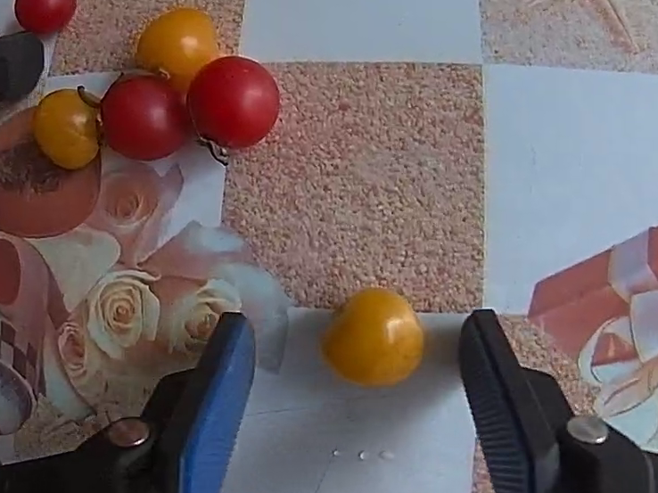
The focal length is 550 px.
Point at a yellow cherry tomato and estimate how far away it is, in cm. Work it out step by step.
Position in the image: (373, 338)
Edges: (349, 382), (405, 298)
Apparent size = √((405 - 349)² + (382 - 298)²) = 101 px
True size ≈ 2.1 cm
Distance = focal length × true size / apparent size = 550 × 2.1 / 101 = 11.4 cm
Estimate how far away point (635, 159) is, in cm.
12.9
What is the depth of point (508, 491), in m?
0.077
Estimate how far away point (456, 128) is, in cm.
13.5
